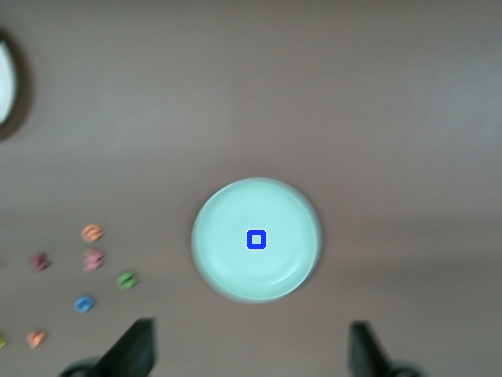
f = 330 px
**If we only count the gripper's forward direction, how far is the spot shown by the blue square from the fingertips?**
Roughly 38.0 cm ahead of the tips.

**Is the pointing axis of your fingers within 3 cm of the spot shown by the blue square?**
No.

